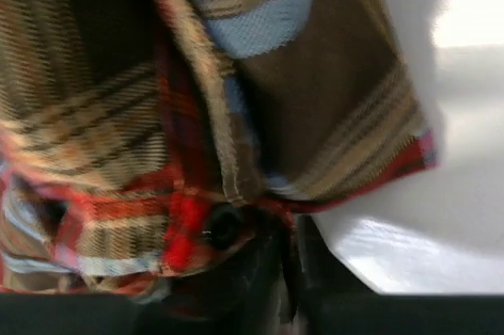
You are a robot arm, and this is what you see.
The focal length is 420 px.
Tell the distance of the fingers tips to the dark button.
I'd put it at 0.035 meters.
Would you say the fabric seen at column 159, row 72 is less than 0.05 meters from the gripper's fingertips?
No.
